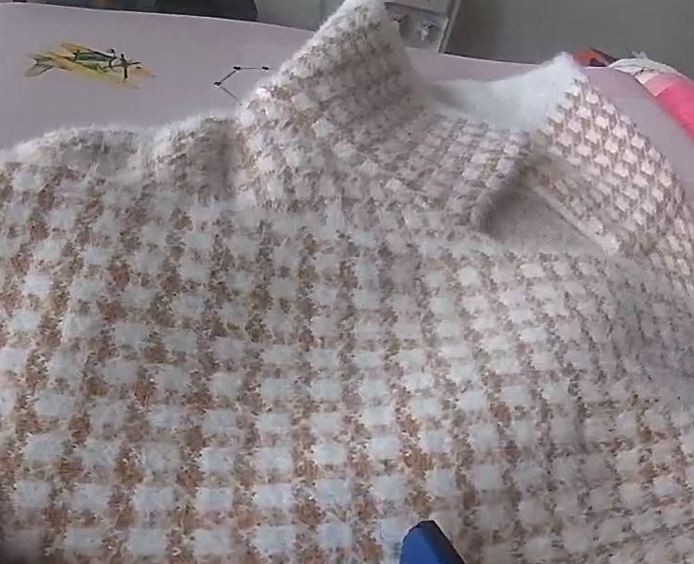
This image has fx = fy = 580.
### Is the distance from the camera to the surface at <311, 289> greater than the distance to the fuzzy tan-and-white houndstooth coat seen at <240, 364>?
Yep

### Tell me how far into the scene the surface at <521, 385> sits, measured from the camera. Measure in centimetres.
16.2 centimetres

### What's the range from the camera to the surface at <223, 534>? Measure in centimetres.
11.7 centimetres

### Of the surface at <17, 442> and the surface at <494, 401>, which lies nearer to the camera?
The surface at <17, 442>

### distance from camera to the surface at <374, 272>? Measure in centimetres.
19.1 centimetres

